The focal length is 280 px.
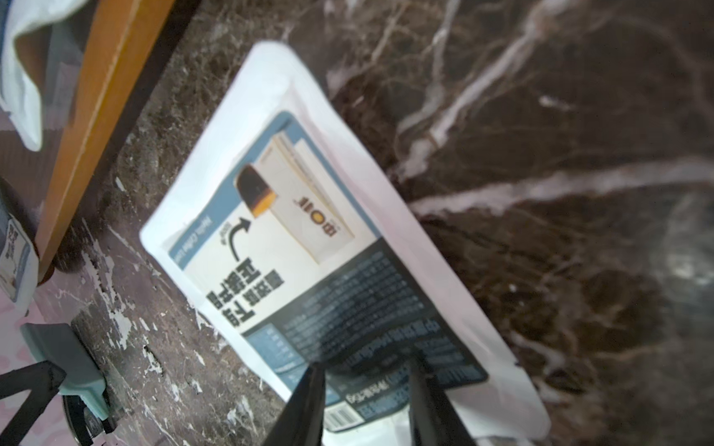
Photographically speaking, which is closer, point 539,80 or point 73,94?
point 539,80

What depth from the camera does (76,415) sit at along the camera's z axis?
473 mm

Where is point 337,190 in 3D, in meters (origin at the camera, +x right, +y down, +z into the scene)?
(-0.006, -0.009, 0.087)

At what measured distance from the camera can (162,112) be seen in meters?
0.140

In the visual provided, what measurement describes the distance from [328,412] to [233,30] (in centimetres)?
14.3

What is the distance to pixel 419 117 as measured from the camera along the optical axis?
0.075 meters

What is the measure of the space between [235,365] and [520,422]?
0.513 ft

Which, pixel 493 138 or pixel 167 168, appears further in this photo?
pixel 167 168

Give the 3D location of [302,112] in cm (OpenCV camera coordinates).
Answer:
(-1.7, -3.2, 8.7)

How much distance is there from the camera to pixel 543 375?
76mm

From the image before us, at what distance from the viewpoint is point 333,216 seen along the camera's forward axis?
8.9 centimetres

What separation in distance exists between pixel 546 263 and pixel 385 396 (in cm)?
7.3

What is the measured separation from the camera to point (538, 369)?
0.251 ft

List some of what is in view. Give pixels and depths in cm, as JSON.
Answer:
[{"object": "grey-blue pouch", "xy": [296, 245], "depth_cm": 9.7}]

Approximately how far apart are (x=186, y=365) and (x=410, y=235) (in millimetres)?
224

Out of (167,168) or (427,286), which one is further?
(167,168)

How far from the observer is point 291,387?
129 mm

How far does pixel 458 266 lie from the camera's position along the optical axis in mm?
81
